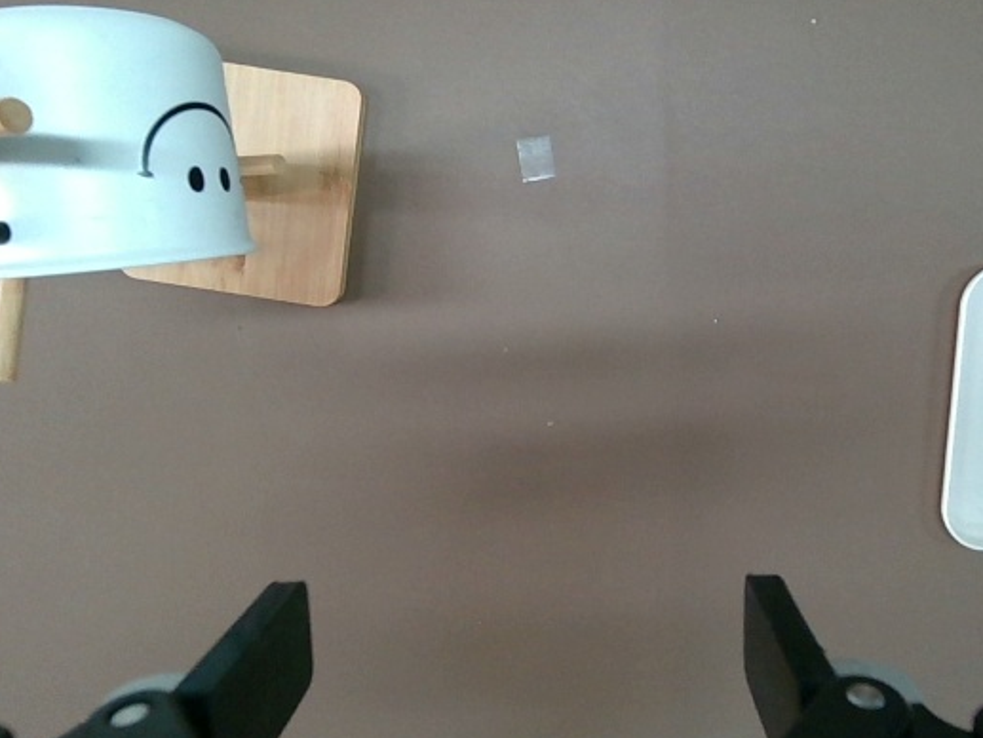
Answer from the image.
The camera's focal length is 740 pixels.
I need to know whether the cup seen at (97, 137) is less than 0.085 m from the hand's fingertips. -> No
